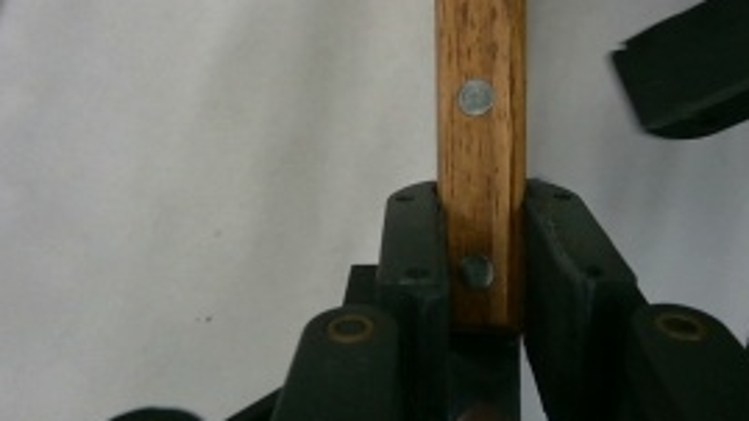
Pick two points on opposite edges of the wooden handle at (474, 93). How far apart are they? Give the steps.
Actual size ≈ 1.2 cm
Endpoints: (438, 93), (524, 93)
Apparent size = 524 - 438 = 86 px
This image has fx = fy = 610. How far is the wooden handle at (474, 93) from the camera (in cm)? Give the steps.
Distance = focal length · actual size / apparent size = 610 · 1.2 / 86 = 8.5 cm
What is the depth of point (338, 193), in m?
0.158
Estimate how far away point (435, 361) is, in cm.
6.9
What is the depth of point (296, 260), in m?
0.155
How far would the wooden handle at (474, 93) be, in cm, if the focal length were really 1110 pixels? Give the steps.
Distance = focal length · actual size / apparent size = 1110 · 1.2 / 86 = 15.5 cm
